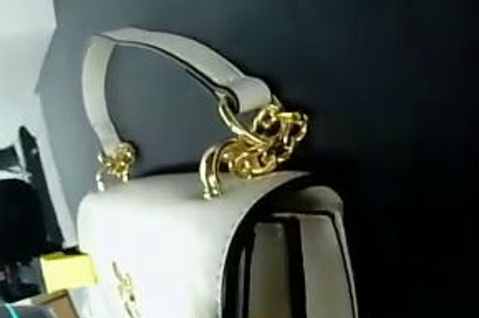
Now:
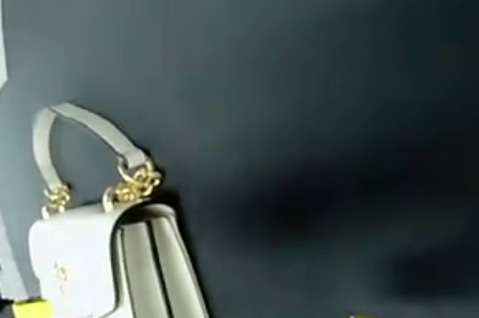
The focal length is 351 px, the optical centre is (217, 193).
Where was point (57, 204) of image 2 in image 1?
[116, 171]
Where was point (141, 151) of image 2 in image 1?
[259, 81]
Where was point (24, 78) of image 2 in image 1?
[75, 19]
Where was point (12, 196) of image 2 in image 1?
[70, 164]
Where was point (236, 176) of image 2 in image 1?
out of view
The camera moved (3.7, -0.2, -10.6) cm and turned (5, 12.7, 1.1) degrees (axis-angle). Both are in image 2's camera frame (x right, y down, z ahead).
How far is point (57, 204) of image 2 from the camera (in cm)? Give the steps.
Same point in image 1: (116, 171)
Lens distortion: too large to triangulate
Estimated depth ~ 32.1 cm
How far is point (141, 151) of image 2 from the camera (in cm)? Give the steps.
Same point in image 1: (259, 81)
Lens distortion: too large to triangulate
Estimated depth ~ 22.2 cm
